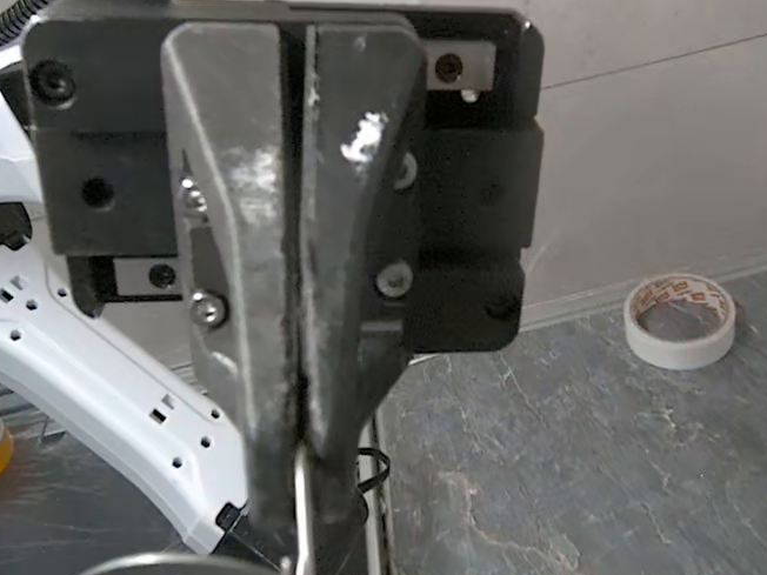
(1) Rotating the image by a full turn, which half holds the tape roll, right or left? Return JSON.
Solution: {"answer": "right"}
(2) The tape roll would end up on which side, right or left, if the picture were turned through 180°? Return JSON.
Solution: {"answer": "left"}
